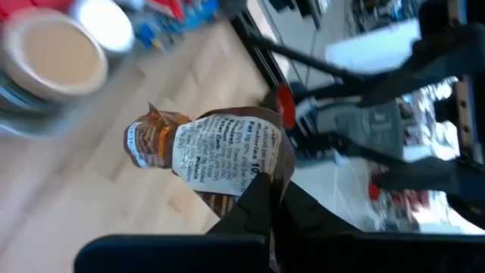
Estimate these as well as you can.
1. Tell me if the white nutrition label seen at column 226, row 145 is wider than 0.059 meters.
no
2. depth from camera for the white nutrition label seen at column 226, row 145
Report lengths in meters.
0.122 meters
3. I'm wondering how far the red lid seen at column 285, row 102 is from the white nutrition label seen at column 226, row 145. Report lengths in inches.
21.7 inches
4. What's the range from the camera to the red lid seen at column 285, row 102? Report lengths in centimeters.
65.0 centimeters
